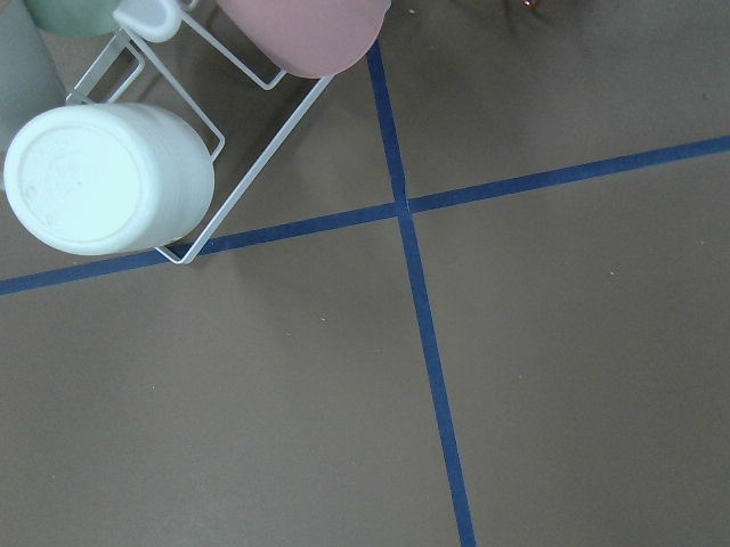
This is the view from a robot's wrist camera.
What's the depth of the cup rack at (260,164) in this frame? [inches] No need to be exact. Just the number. 14
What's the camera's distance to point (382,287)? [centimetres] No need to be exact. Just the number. 35
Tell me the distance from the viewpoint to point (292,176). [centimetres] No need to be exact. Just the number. 36
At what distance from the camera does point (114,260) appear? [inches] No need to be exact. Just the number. 14
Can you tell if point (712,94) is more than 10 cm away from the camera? Yes
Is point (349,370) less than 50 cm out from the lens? Yes
